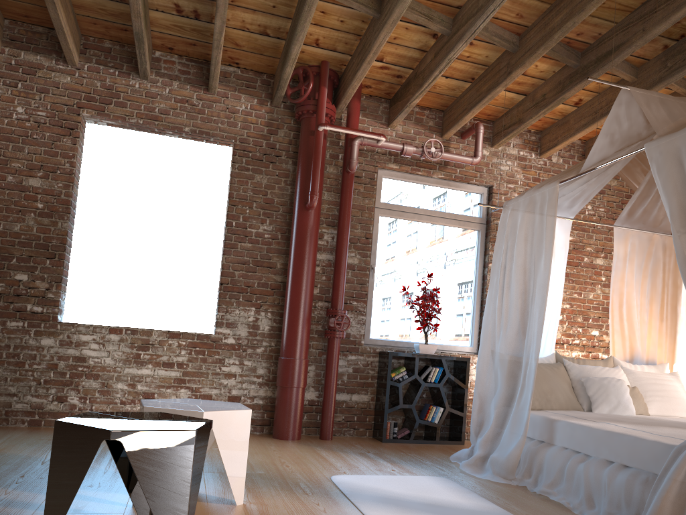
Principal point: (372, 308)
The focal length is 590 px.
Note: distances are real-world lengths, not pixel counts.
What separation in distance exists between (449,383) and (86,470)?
423cm

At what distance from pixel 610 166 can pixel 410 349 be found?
2.57m

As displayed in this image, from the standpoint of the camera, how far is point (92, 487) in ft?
10.3

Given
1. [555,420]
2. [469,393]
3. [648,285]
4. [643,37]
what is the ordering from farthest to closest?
[469,393]
[648,285]
[643,37]
[555,420]

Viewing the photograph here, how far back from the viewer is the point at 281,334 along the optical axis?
5.54 metres

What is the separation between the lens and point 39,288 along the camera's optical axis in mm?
4952

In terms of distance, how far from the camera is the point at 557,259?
5.00 meters

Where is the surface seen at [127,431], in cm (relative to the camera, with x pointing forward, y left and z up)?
(214, 88, -44)

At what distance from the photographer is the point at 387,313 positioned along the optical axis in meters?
5.97

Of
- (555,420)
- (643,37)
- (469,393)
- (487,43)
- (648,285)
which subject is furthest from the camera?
(469,393)

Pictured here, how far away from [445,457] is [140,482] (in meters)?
3.20

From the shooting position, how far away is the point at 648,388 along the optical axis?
4.86m

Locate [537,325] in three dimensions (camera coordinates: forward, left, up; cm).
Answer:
(409, -114, -12)

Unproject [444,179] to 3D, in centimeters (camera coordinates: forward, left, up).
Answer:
(622, -75, 136)

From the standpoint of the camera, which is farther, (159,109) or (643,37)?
(159,109)

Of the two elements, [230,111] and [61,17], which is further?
[230,111]

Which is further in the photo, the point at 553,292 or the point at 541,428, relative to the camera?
the point at 553,292

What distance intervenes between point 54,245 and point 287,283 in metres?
1.97

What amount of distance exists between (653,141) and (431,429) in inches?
135

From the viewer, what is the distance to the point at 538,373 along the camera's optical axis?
15.0ft

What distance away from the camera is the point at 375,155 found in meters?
5.90

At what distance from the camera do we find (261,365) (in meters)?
5.47

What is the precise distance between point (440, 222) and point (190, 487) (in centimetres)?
444
